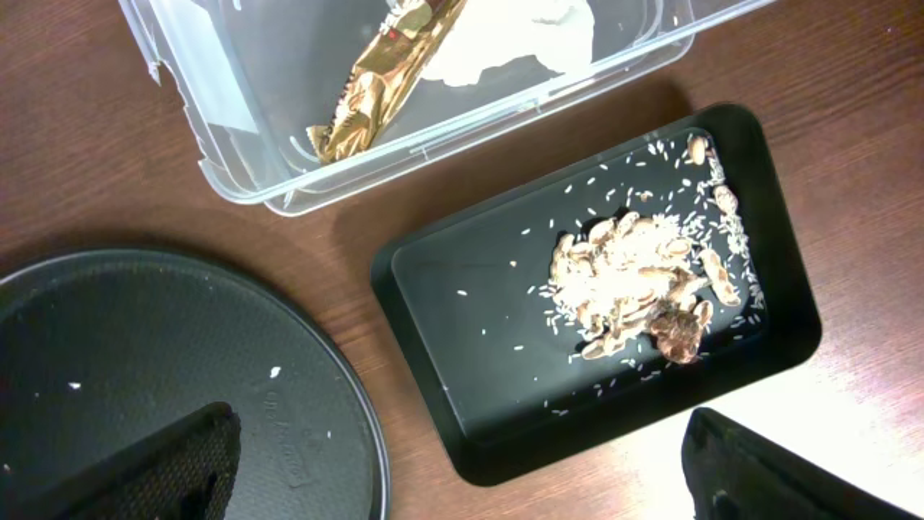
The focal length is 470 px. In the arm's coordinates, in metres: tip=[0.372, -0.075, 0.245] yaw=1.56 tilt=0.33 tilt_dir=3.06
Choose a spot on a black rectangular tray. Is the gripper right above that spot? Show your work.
Black rectangular tray: pixel (464, 305)
Spot straight below the gripper: (452, 271)
Error right in the picture ~ 0.009 m
Error up in the picture ~ -0.025 m
Picture right, in the arm's axes = (cos(yaw), sin(yaw)) = (cos(1.56), sin(1.56)) = (0.011, 1.000)
Picture up, in the arm's axes = (-sin(yaw), cos(yaw)) = (-1.000, 0.011)
Move = error right * picture right + error up * picture up = 0.009 * (0.011, 1.000) + (-0.025) * (-1.000, 0.011) = (0.025, 0.009) m
Target = tip + move = (0.372, -0.075) + (0.025, 0.009) = (0.397, -0.066) m
Distance to move = sqrt(0.025**2 + 0.009**2) = 0.027 m
Lined up (within 0.02 m)? 0.027 >= 0.02, so no
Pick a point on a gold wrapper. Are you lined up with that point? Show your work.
Gold wrapper: pixel (386, 71)
Spot straight below the gripper: (452, 271)
Error right in the picture ~ -0.040 m
Error up in the picture ~ 0.129 m
Picture right, in the arm's axes = (cos(yaw), sin(yaw)) = (cos(1.56), sin(1.56)) = (0.011, 1.000)
Picture up, in the arm's axes = (-sin(yaw), cos(yaw)) = (-1.000, 0.011)
Move = error right * picture right + error up * picture up = -0.040 * (0.011, 1.000) + 0.129 * (-1.000, 0.011) = (-0.129, -0.039) m
Target = tip + move = (0.372, -0.075) + (-0.129, -0.039) = (0.243, -0.114) m
Distance to move = sqrt((-0.129)**2 + (-0.039)**2) = 0.135 m
Lined up (within 0.02 m)? 0.135 >= 0.02, so no
